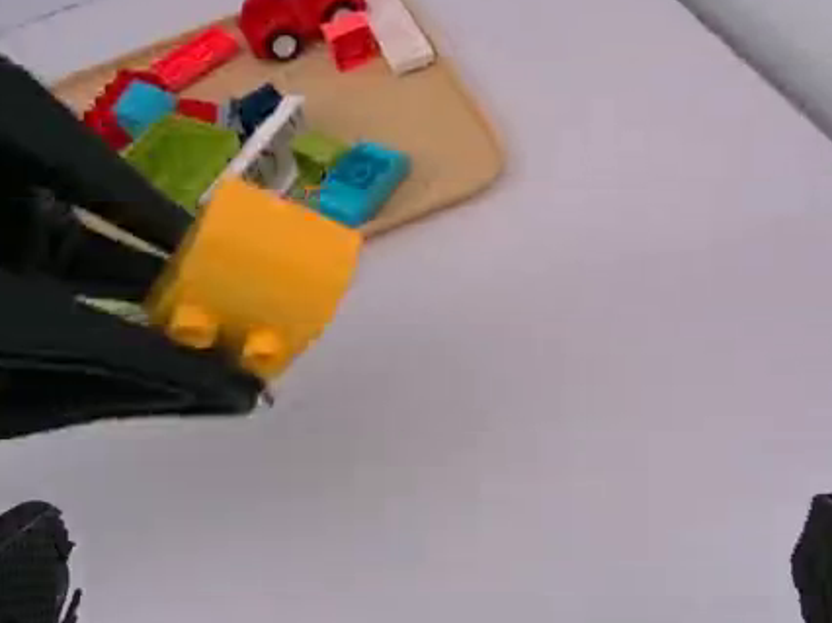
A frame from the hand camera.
1. Could you estimate how far the turquoise brick near (x=364, y=180) is from the fingertips of the gripper?
Around 0.385 meters
